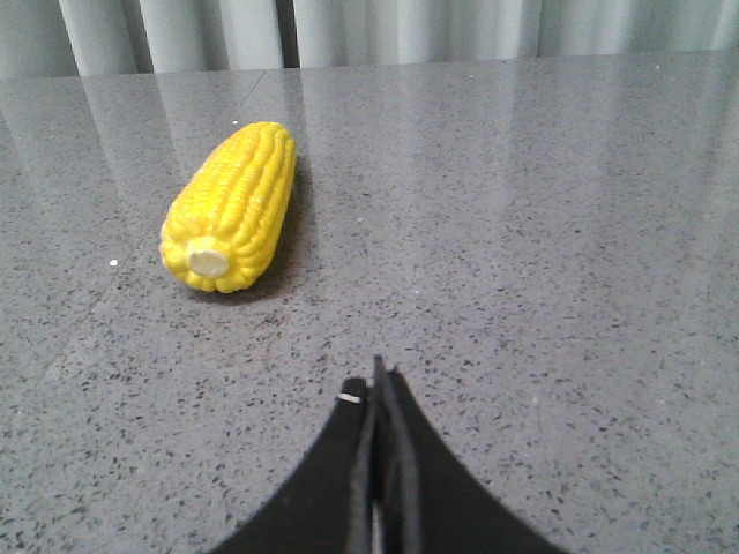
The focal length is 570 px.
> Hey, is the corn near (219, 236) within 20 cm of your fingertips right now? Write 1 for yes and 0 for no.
1
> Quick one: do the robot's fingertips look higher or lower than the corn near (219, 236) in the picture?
lower
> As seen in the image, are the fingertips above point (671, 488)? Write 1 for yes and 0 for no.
1
